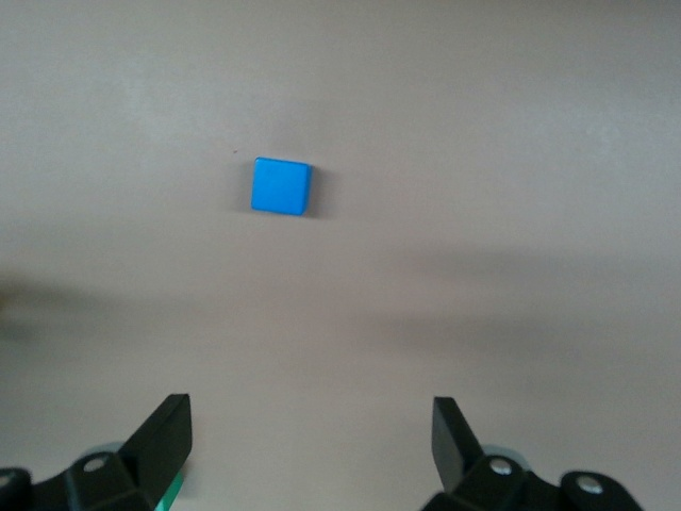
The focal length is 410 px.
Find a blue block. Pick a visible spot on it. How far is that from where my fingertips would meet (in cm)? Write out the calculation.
Where the fingertips would meet: pixel (316, 407), depth ≈ 16.4 cm
Blue block: pixel (282, 181), depth ≈ 38.3 cm
Ahead = object depth - fingertip depth = 38.3 - 16.4 = 21.9 cm
Right of the fingertips ≈ -4.6 cm
Down from the fingertips ≈ -13.0 cm
Total distance = √(ahead² + right² + down²) = √(21.9² + (-4.6)² + (-13.0)²) = 25.9 cm
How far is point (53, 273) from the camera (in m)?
0.46
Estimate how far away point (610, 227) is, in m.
0.44
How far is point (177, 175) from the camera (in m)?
0.43
